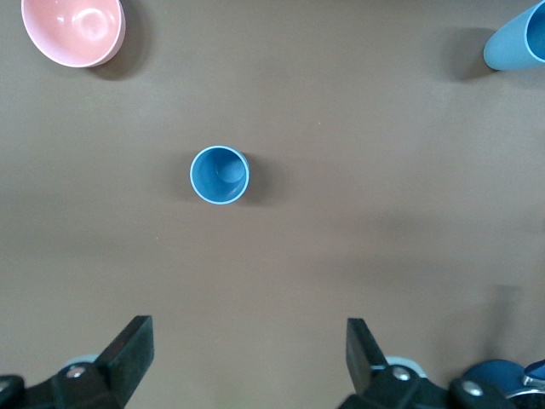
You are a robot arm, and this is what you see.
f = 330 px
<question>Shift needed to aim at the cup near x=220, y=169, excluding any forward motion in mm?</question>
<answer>left: 75 mm and up: 74 mm</answer>
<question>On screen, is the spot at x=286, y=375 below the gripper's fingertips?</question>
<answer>yes</answer>
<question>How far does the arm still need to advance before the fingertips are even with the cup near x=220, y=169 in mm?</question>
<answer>390 mm</answer>
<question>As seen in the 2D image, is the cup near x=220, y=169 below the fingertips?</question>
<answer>no</answer>
